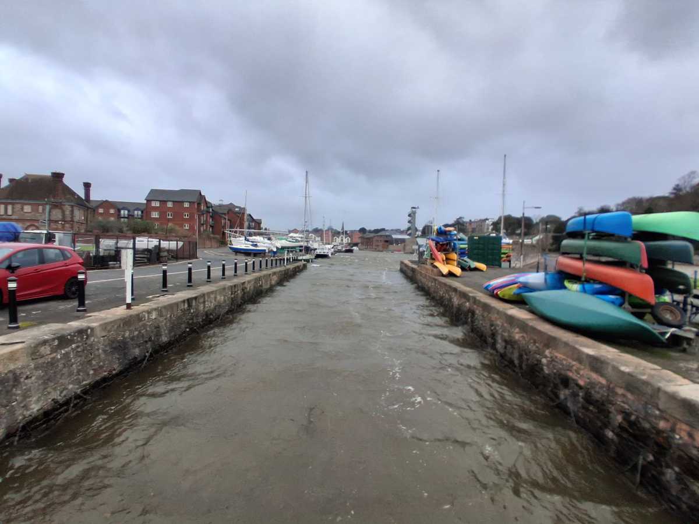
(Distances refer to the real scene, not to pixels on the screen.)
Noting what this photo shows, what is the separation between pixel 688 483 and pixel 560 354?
7.20ft

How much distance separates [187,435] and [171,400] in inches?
39.7

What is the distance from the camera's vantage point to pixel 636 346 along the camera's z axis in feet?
17.0

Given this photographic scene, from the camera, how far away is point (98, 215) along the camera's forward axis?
7062 cm

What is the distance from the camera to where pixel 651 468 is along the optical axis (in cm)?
324

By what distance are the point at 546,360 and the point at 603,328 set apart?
0.89 m

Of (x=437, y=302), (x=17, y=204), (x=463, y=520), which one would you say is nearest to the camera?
(x=463, y=520)

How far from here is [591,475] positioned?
358cm

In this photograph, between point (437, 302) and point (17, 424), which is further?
point (437, 302)

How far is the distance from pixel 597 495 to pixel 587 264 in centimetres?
411

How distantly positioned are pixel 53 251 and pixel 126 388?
4.04m

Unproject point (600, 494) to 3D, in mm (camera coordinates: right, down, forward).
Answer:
(2309, 2138, 3330)

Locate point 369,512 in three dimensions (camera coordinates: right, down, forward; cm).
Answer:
(17, 210, 304)

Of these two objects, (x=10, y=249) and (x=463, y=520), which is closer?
(x=463, y=520)

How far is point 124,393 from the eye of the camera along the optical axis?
5.07 m

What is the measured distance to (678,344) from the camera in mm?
5129

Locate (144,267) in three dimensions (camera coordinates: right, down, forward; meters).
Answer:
(-10.55, 0.29, 18.67)

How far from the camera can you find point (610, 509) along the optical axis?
314cm

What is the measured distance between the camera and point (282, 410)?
4797 mm

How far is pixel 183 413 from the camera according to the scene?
463 centimetres

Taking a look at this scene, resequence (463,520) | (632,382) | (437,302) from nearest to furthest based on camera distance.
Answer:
(463,520)
(632,382)
(437,302)

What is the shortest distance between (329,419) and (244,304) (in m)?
8.79

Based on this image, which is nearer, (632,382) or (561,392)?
(632,382)
